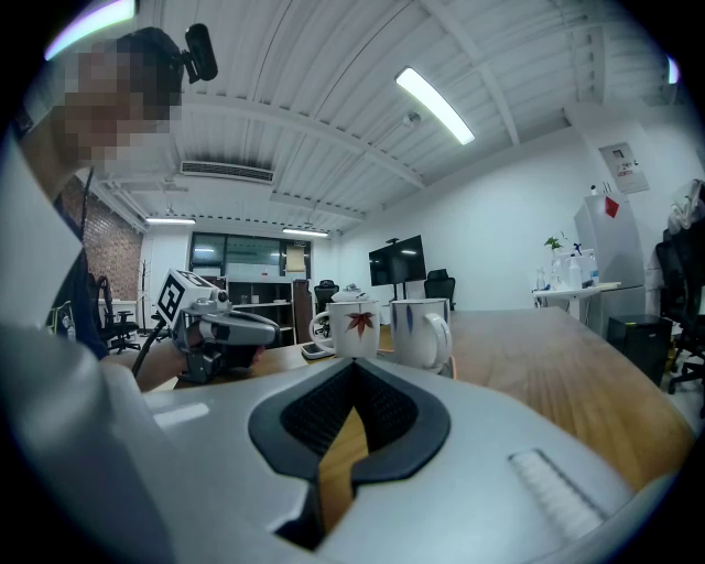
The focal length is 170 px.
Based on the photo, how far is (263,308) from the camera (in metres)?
1.949

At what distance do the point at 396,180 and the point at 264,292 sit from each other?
119.18 inches

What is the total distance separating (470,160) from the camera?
2131 millimetres

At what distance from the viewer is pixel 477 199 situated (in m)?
2.119

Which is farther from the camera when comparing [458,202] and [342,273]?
[342,273]

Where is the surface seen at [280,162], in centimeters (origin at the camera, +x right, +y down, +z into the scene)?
(-125.2, -191.6, 229.2)

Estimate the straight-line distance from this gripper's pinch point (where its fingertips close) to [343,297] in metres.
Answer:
2.784

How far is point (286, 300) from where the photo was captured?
79.18 inches

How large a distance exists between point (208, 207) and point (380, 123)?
411.3 cm

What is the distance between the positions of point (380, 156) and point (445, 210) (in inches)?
56.27

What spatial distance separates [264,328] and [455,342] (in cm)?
38.9

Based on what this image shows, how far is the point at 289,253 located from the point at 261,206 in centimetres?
163.2

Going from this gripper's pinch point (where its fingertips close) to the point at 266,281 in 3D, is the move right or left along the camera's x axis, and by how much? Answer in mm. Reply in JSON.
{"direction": "left", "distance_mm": 1055}

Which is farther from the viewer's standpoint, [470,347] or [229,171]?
[229,171]

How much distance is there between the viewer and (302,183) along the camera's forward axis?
2.949m

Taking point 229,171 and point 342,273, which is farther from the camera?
point 342,273

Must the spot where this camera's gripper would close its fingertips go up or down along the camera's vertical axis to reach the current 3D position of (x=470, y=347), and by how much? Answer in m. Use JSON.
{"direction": "down", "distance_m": 0.093}

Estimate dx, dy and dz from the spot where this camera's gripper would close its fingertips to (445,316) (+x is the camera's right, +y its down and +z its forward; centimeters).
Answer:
(11.1, -0.8, 6.8)

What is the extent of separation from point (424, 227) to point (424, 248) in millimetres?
407

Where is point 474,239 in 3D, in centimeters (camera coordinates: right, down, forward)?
(183.2, -58.8, 221.1)

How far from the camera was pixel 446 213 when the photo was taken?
101.46 inches

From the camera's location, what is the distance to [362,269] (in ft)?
14.515

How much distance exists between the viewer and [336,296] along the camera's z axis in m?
2.921

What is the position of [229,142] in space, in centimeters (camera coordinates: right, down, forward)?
(-182.4, -195.7, 164.5)

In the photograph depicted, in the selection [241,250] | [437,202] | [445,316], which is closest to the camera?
[445,316]

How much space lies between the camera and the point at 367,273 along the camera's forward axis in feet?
14.061

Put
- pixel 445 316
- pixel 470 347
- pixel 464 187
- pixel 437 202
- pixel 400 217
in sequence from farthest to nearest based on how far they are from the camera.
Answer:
pixel 400 217 → pixel 437 202 → pixel 464 187 → pixel 470 347 → pixel 445 316
